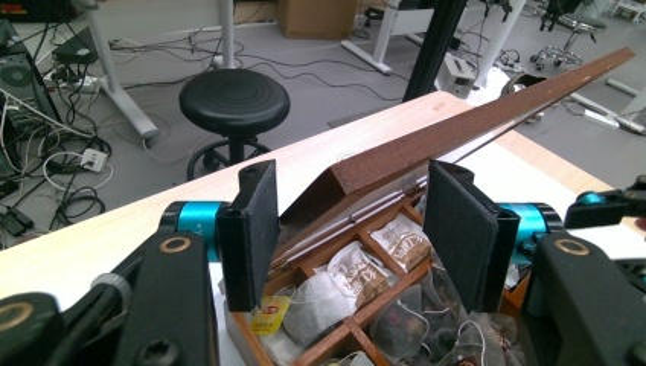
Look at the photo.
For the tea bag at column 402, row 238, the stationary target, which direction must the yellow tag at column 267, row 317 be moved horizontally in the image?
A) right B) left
A
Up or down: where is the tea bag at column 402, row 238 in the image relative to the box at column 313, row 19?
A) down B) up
A
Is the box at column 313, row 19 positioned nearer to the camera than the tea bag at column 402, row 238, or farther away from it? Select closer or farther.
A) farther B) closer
A
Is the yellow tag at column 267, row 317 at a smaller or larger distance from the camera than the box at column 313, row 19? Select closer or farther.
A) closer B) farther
A
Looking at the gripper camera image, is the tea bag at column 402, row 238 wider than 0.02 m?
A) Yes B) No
A
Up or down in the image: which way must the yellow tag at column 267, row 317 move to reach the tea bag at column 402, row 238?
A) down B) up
B
